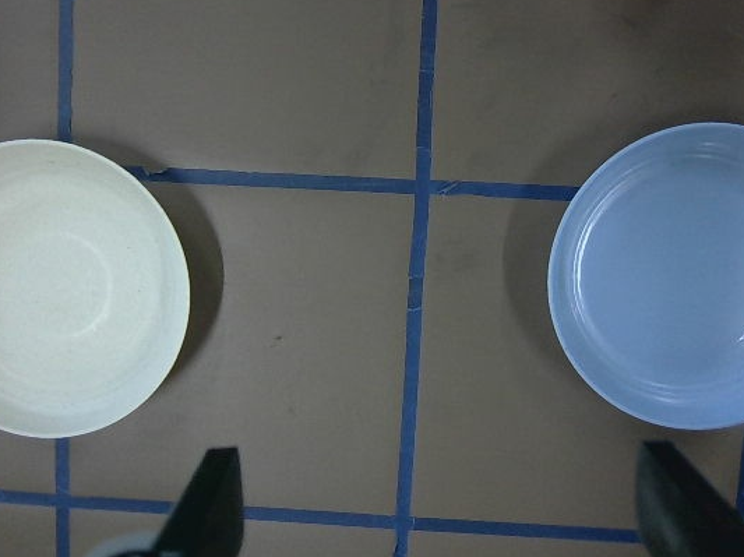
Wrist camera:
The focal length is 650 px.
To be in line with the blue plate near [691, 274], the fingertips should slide 19 centimetres to the right.
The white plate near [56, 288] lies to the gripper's left.
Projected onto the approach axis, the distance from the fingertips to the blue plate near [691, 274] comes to 28 centimetres.
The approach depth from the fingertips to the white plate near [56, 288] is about 29 centimetres.
